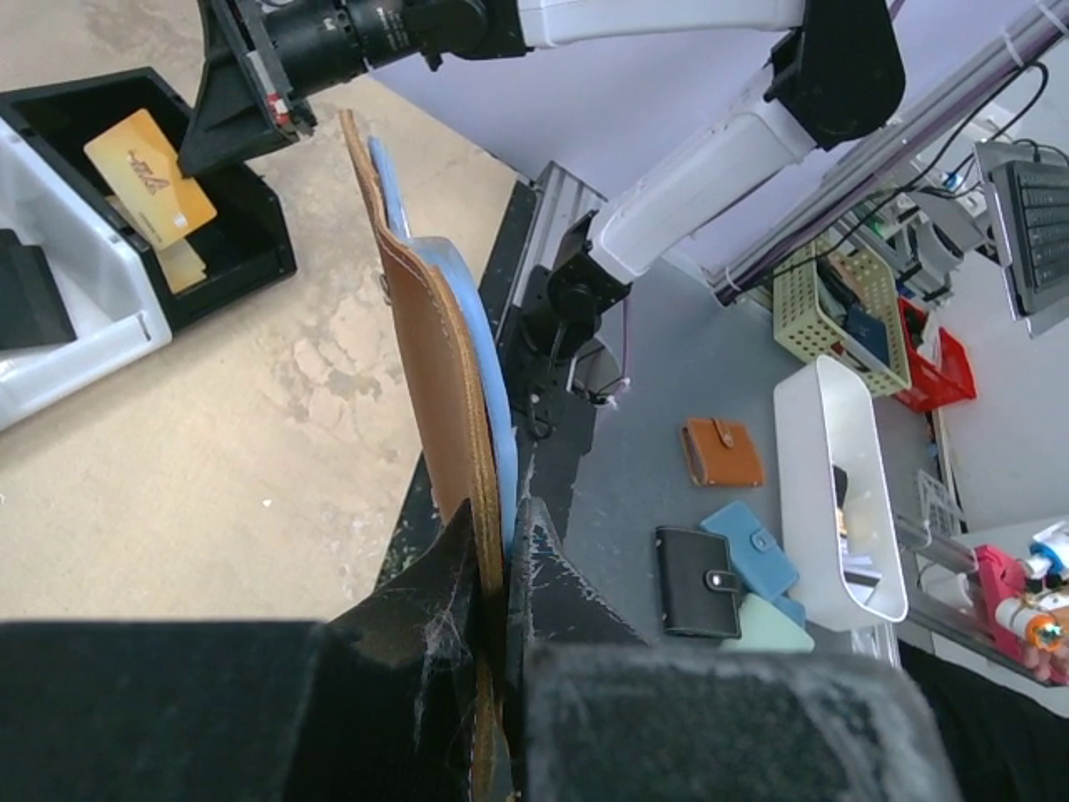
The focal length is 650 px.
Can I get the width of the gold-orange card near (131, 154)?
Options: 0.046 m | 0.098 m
0.046 m
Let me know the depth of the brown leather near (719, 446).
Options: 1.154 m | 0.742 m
0.742 m
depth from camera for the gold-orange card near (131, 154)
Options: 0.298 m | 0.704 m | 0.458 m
0.458 m
